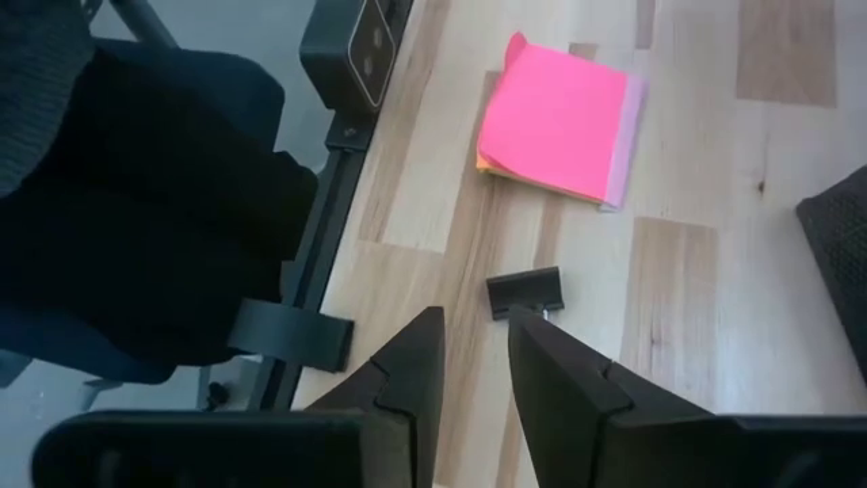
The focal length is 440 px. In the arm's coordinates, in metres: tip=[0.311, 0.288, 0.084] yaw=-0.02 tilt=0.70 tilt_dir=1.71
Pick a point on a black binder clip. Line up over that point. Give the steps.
Black binder clip: pixel (523, 290)
Spot straight below the gripper: (486, 356)
Gap right in the image ≈ 0.017 m
Gap up in the image ≈ 0.027 m
Image right, in the arm's axes = (cos(yaw), sin(yaw)) = (cos(-0.02), sin(-0.02)) = (1.000, -0.020)
Image up, in the arm's axes = (-sin(yaw), cos(yaw)) = (0.020, 1.000)
Move = gap right × image right + gap up × image up = 0.017 × (1.000, -0.020) + 0.027 × (0.020, 1.000) = (0.018, 0.027) m
Goal = tip + move = (0.311, 0.288) + (0.018, 0.027) = (0.329, 0.315) m
Length of the move = √(0.018² + 0.027²) = 0.032 m
Already lined up (within 0.02 m)? 0.032 ≥ 0.02, so no
